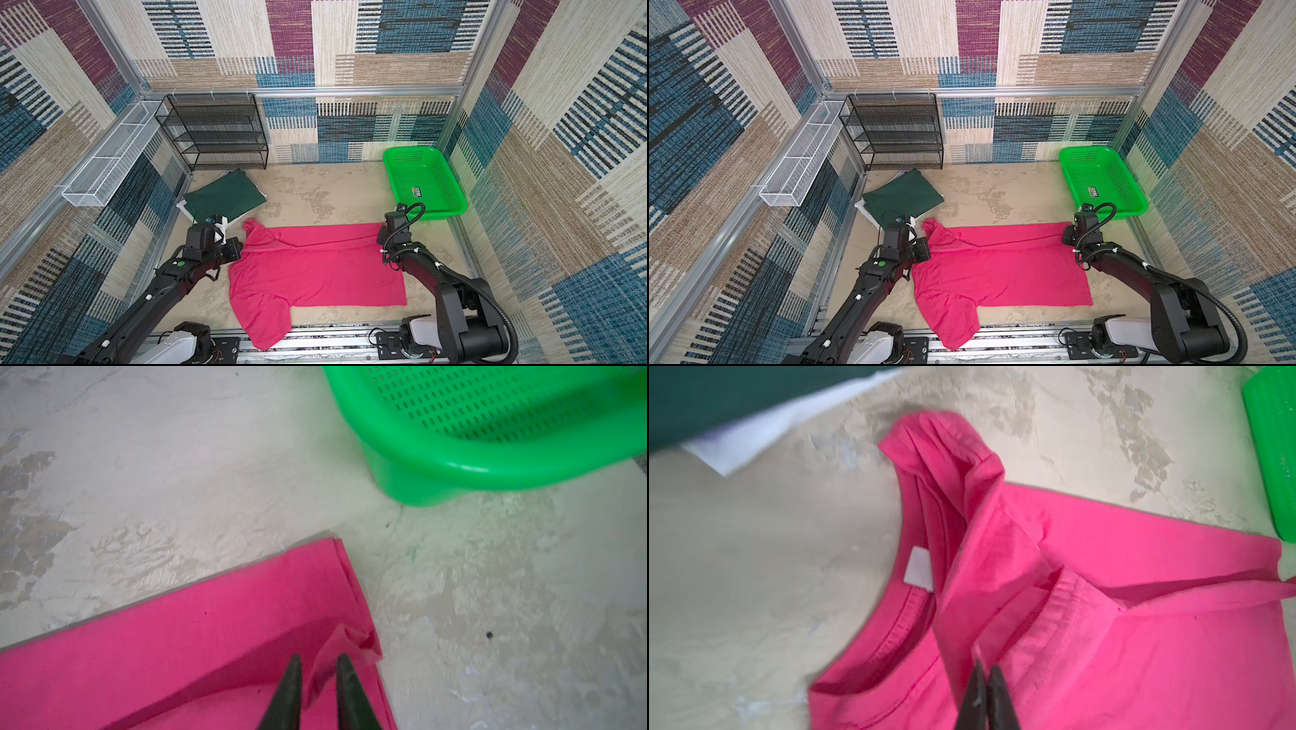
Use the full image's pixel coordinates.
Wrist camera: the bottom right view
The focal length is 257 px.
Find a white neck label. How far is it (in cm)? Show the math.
Pixel: (919, 566)
Opposite edges: (918, 586), (928, 551)
Size in pixels = √((928 − 918)² + (586 − 551)²) = 36 px
Physical size ≈ 2.6 cm
Depth = focal length × physical size ÷ size in pixels = 257 × 2.6 ÷ 36 = 18.6 cm
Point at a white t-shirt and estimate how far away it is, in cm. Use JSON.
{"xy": [750, 439], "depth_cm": 15.6}
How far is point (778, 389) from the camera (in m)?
0.140
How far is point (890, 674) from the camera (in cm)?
16.7
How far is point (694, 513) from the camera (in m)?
0.155
